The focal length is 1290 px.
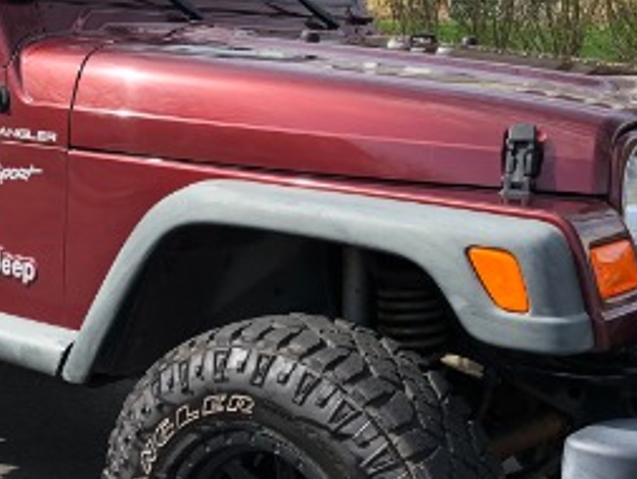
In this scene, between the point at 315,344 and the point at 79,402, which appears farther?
the point at 79,402

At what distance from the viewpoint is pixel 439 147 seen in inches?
97.9

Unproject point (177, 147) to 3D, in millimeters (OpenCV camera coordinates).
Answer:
(-306, -199, 2793)

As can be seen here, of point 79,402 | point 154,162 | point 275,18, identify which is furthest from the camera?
point 79,402

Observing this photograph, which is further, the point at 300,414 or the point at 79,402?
the point at 79,402

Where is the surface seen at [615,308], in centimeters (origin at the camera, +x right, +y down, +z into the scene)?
(53, 13, 240)

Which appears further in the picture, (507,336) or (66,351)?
(66,351)

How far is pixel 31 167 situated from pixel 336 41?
898 millimetres

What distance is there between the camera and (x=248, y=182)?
2655 mm

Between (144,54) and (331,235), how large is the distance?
0.75 metres

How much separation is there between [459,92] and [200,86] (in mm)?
568

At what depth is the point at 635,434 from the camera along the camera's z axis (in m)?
2.39

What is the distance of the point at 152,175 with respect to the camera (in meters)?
2.82

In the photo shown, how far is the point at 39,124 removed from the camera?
3007mm

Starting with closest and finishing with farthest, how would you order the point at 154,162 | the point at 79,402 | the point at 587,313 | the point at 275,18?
the point at 587,313 < the point at 154,162 < the point at 275,18 < the point at 79,402

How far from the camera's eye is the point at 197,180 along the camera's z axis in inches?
108

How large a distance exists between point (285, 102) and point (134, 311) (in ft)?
1.97

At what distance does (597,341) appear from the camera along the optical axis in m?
2.35

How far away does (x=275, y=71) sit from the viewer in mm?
2745

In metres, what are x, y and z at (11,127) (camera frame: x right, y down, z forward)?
(-0.74, -0.27, 3.06)

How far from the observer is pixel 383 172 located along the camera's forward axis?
2532mm

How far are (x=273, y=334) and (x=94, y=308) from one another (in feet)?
1.58

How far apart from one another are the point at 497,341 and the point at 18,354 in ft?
4.08
